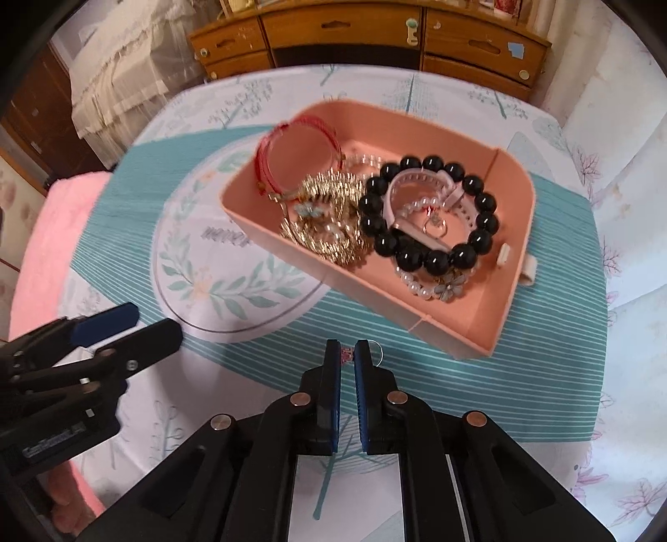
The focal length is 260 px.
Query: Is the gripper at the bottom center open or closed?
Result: Nearly closed
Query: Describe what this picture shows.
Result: A black gripper reaches over a table with a white and teal patterned cover, toward a small ring-like item in front of a peach-colored box of bracelets and other jewelry, with a wooden drawer unit behind.
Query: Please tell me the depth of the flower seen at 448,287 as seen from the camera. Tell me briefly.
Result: The camera is 16.2cm from the flower seen at 448,287.
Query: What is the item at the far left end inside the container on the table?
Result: It is a red bracelet.
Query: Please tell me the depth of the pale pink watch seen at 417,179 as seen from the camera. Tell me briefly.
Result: It's roughly 17.8cm from the lens.
